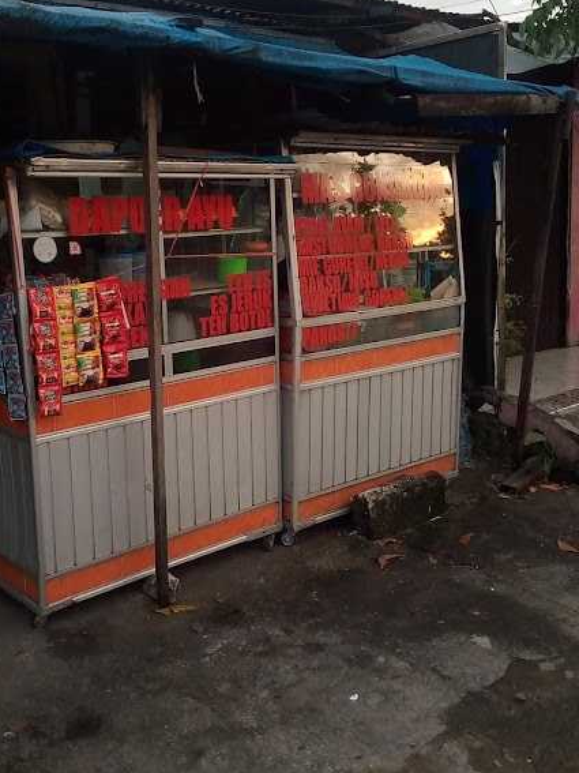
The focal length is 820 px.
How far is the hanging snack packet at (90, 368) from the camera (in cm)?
422.3
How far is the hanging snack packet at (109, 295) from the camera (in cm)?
428.5
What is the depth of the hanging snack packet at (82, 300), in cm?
417.2
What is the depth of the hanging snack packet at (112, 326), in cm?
429.7
